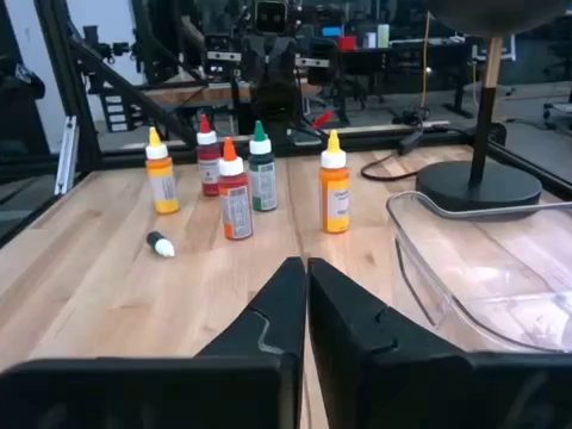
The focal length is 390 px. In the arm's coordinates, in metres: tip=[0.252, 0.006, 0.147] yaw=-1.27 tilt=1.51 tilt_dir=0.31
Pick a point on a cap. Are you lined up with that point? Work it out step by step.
Cap: at (333, 155)
Where the gripper would land if lowered straight down: below the image
Offset right in the image ≈ 0.047 m
Offset up in the image ≈ 0.327 m
Image right, in the arm's axes = (cos(yaw), sin(yaw)) = (cos(-1.27), sin(-1.27)) = (0.296, -0.955)
Image up, in the arm's axes = (-sin(yaw), cos(yaw)) = (0.955, 0.296)
Move = offset right × image right + offset up × image up = 0.047 × (0.296, -0.955) + 0.327 × (0.955, 0.296) = (0.326, 0.052) m
Target = tip + move = (0.252, 0.006) + (0.326, 0.052) = (0.578, 0.058) m
Length of the move = √(0.326² + 0.052²) = 0.330 m
Lined up (within 0.02 m)? 0.330 ≥ 0.02, so no
